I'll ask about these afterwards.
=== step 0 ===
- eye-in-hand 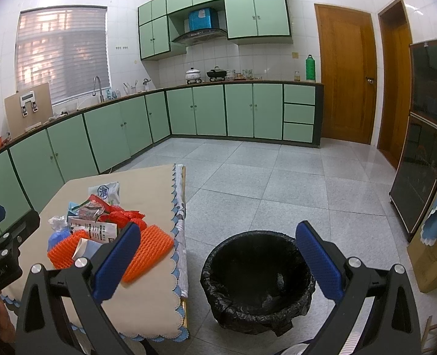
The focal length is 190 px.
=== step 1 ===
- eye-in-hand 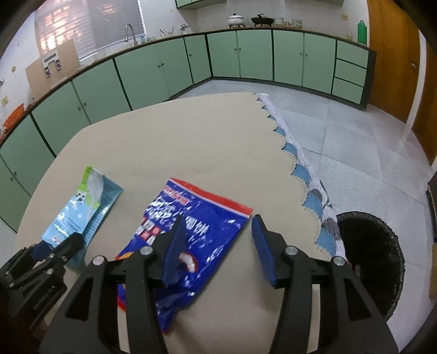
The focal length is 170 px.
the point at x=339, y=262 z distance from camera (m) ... 0.06
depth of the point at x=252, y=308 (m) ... 0.09
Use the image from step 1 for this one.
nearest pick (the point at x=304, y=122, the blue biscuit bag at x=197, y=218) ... blue biscuit bag at x=197, y=218
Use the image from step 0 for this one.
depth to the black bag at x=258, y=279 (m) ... 0.65
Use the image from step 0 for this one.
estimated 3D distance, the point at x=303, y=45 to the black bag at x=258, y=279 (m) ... 2.64
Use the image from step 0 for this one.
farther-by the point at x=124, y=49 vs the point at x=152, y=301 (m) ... 1.84
